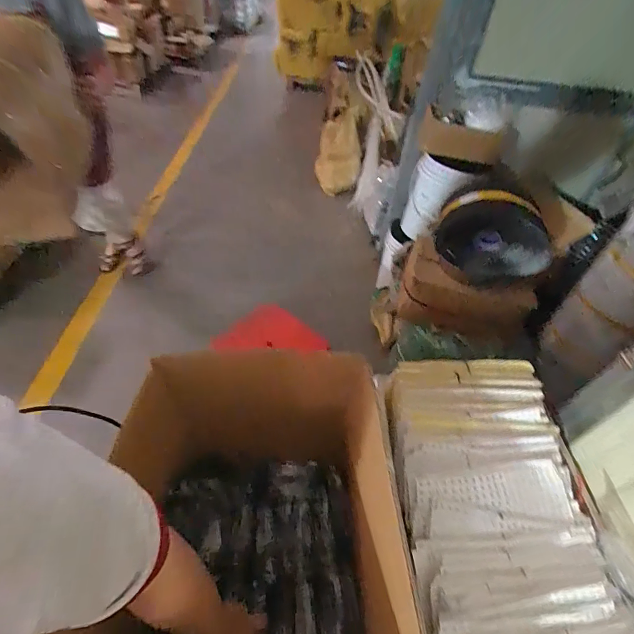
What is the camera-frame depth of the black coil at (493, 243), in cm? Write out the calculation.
Edges: (433, 239), (550, 239)
Actual span parallel to the image plane ≈ 36.6 cm
Span in the image = 550 - 433 = 117 px
Focal length ≈ 370 px
Distance = focal length × actual span / span in the image = 370 × 36.6 / 117 = 115.7 cm
